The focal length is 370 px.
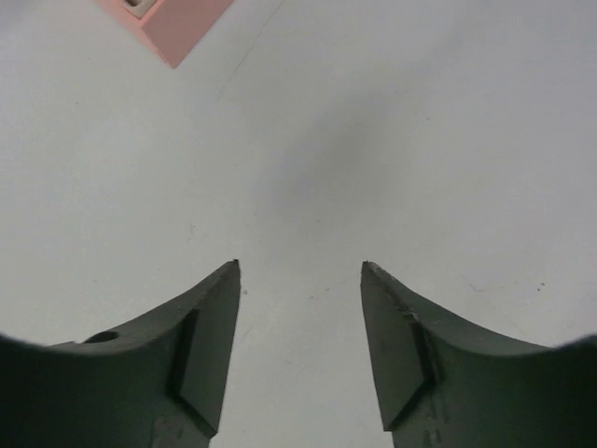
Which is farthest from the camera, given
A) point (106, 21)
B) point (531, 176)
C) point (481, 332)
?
point (531, 176)

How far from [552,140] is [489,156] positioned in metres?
0.062

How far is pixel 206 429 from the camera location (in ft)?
0.324

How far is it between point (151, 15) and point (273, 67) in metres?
0.106

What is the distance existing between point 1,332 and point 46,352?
346 mm

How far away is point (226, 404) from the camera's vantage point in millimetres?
321

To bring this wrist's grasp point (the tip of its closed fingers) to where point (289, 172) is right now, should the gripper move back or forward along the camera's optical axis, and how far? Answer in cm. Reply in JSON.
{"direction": "forward", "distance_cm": 15.7}

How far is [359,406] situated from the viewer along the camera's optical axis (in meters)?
0.332

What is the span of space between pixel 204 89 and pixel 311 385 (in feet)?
0.884

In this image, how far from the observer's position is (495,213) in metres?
0.325

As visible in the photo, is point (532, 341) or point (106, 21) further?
point (532, 341)

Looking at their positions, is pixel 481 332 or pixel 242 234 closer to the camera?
pixel 481 332

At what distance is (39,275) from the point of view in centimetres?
29.6

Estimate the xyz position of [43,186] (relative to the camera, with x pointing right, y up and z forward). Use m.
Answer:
(-0.209, 0.032, 0.291)

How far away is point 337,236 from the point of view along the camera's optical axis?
0.315 m

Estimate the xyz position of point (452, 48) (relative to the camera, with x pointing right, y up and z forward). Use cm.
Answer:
(12.8, 15.2, 30.9)

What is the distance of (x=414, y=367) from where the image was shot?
7.7cm

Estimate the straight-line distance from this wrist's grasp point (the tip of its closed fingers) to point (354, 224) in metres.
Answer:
0.172

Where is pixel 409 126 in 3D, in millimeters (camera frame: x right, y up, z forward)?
(92, 85, 311)

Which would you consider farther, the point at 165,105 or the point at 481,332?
the point at 165,105

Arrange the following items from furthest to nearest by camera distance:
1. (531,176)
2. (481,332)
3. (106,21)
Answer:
(531,176) > (106,21) > (481,332)

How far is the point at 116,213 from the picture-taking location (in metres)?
0.297

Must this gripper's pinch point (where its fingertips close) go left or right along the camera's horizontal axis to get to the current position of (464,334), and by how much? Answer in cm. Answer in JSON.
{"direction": "right", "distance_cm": 3.4}

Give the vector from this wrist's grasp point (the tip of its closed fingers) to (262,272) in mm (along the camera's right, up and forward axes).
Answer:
(-33, -22, 162)

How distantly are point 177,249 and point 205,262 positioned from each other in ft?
0.083

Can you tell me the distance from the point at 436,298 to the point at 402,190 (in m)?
0.102

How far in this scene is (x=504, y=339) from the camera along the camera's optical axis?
0.238 feet
